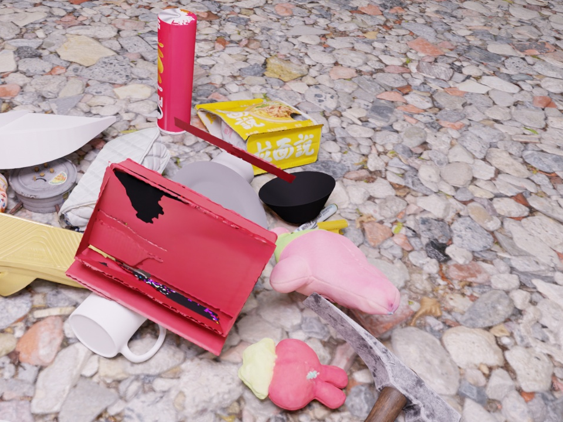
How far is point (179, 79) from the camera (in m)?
0.956
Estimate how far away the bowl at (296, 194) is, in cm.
87.3
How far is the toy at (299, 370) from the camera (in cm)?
65.2
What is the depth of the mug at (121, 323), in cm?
68.2
